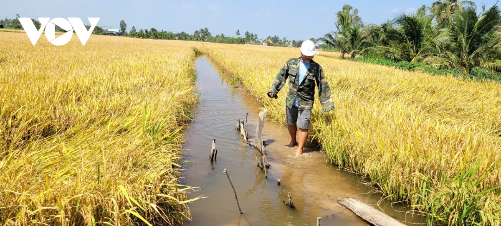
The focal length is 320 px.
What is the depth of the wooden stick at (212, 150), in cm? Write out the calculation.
Edges: (213, 138), (212, 161)
Physical size ≈ 28.7 cm
Apparent size = √((213 - 212)² + (161 - 138)²) = 23 px
Distance = focal length × physical size / apparent size = 320 × 28.7 / 23 = 399.3 cm
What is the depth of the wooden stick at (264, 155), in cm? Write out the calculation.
Edges: (263, 140), (266, 168)
Physical size ≈ 32.8 cm
Apparent size = √((266 - 263)² + (168 - 140)²) = 28 px
Distance = focal length × physical size / apparent size = 320 × 32.8 / 28 = 374.9 cm
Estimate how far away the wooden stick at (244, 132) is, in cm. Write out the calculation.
Edges: (240, 120), (245, 141)
Physical size ≈ 31.0 cm
Apparent size = √((245 - 240)² + (141 - 120)²) = 22 px
Distance = focal length × physical size / apparent size = 320 × 31.0 / 22 = 450.9 cm
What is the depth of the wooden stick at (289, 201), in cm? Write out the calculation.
Edges: (288, 192), (294, 209)
Physical size ≈ 15.6 cm
Apparent size = √((294 - 288)² + (209 - 192)²) = 18 px
Distance = focal length × physical size / apparent size = 320 × 15.6 / 18 = 277.3 cm
